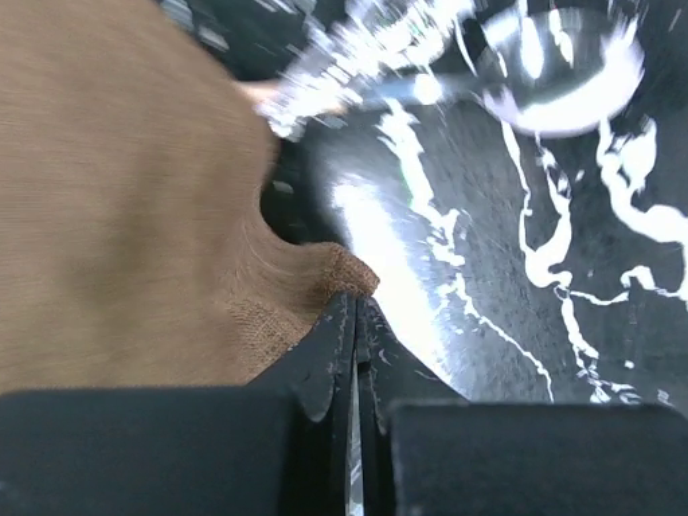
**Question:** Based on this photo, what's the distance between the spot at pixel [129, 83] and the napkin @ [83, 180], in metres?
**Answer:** 0.033

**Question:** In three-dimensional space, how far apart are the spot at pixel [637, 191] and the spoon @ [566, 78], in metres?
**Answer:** 0.055

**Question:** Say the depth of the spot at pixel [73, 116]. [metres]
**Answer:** 0.159

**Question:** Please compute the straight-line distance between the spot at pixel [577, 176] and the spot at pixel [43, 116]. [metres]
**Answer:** 0.174

